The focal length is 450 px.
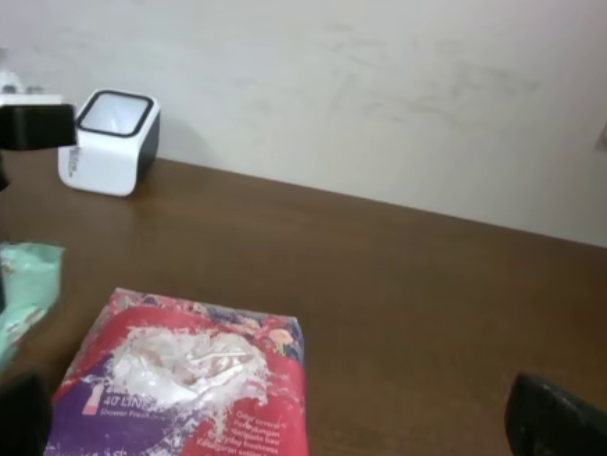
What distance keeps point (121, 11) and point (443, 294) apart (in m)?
0.50

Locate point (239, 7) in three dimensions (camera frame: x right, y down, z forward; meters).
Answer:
(-0.076, -0.261, 0.530)

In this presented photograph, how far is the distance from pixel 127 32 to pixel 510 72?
471 mm

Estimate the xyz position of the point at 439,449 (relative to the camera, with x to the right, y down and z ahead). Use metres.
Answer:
(0.088, 0.145, 0.298)

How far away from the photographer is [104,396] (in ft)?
0.69

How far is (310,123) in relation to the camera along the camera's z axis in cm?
58.9

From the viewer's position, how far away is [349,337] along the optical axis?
0.38m

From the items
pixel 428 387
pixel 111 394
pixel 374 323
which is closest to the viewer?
pixel 111 394

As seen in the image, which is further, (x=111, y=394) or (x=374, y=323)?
(x=374, y=323)

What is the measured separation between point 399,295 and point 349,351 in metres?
0.11

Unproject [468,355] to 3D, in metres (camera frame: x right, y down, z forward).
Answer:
(0.139, 0.107, 0.389)

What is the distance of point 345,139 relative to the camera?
59.7cm

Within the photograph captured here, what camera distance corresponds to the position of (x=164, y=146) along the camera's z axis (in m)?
0.61

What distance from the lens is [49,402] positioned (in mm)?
93

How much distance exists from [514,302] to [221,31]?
1.487 feet

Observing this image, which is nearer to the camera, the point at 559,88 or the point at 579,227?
the point at 559,88

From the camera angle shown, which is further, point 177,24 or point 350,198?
point 350,198

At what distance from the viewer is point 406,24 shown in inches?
20.90

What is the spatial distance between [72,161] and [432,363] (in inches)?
16.53

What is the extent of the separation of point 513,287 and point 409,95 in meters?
0.26

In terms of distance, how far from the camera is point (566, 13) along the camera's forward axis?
1.718 ft

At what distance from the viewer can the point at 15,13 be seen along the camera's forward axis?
548 mm

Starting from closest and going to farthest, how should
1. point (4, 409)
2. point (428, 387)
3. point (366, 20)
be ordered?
point (4, 409) < point (428, 387) < point (366, 20)
